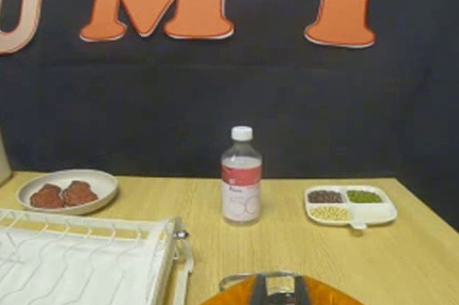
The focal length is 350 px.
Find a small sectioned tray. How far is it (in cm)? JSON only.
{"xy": [352, 206], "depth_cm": 57.3}
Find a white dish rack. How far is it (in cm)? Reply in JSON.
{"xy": [44, 277], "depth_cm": 34.0}
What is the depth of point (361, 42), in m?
0.679
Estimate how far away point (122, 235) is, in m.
0.467
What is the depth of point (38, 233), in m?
0.436
